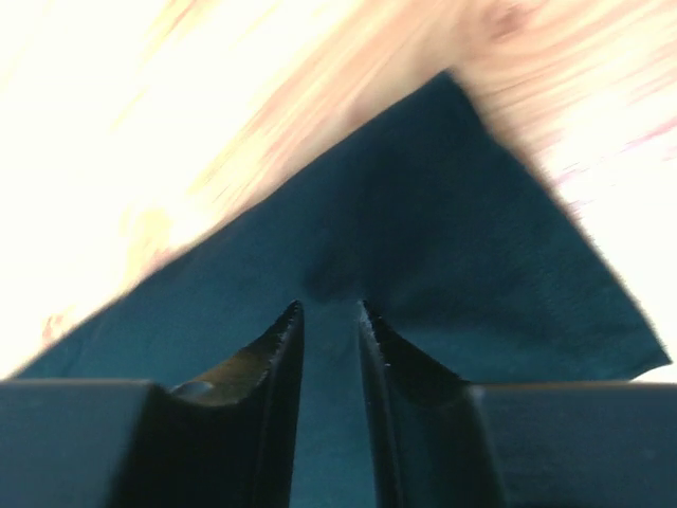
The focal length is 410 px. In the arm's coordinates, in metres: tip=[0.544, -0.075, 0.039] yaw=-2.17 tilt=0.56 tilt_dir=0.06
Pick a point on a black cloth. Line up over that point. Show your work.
Black cloth: pixel (419, 219)
Going straight down, the gripper lands at: (341, 293)
Gap right in the picture ≈ 0.027 m
Gap up in the picture ≈ 0.034 m
Picture right, in the arm's axes = (cos(yaw), sin(yaw)) = (cos(-2.17), sin(-2.17)) = (-0.564, -0.826)
Picture up, in the arm's axes = (-sin(yaw), cos(yaw)) = (0.826, -0.564)
Move = gap right × picture right + gap up × picture up = 0.027 × (-0.564, -0.826) + 0.034 × (0.826, -0.564) = (0.013, -0.041) m
Goal = tip + move = (0.544, -0.075) + (0.013, -0.041) = (0.557, -0.116) m
Distance to move = √(0.013² + (-0.041)²) = 0.043 m
Lined up already (within 0.02 m)? 0.043 ≥ 0.02, so no
